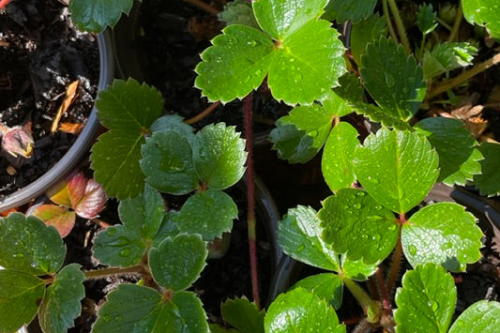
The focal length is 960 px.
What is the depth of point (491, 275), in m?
0.49
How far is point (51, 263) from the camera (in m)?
0.40
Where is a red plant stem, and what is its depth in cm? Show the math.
Location: (250, 203)
Endpoints: (247, 96), (258, 307)
Apparent size = √((258 − 247)² + (307 − 96)²) = 211 px
Physical size ≈ 10.1 cm
Distance = focal length × physical size ÷ apparent size = 960 × 10.1 ÷ 211 = 46.0 cm
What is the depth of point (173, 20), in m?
0.55
